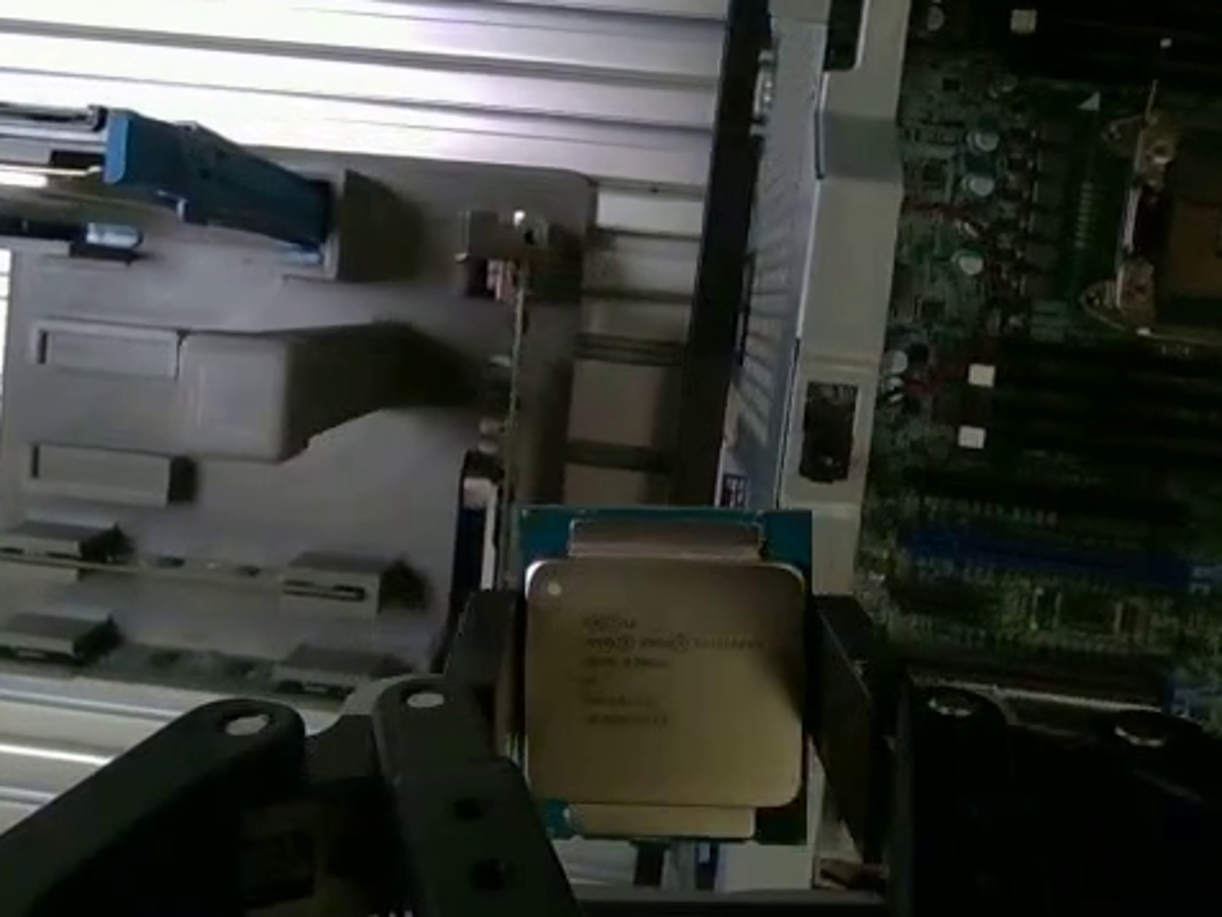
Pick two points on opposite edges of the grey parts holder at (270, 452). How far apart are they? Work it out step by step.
Real span ≈ 21.2 cm
Opposite edges: (0, 425), (566, 429)
Span in the image = √((566 - 0)² + (429 - 425)²) = 566 px
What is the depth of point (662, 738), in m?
0.135
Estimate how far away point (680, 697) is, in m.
0.135
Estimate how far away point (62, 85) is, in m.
0.379
